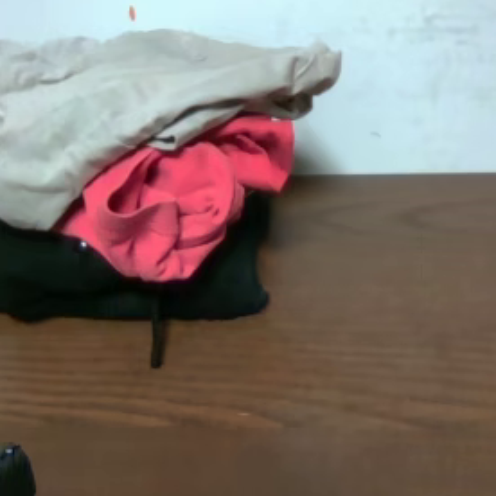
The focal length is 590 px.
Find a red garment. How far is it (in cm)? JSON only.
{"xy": [160, 207], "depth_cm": 34.5}
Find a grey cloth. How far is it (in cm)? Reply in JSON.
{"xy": [36, 112], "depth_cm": 35.2}
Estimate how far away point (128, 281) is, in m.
0.388
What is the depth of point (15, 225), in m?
0.358
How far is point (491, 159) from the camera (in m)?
0.602
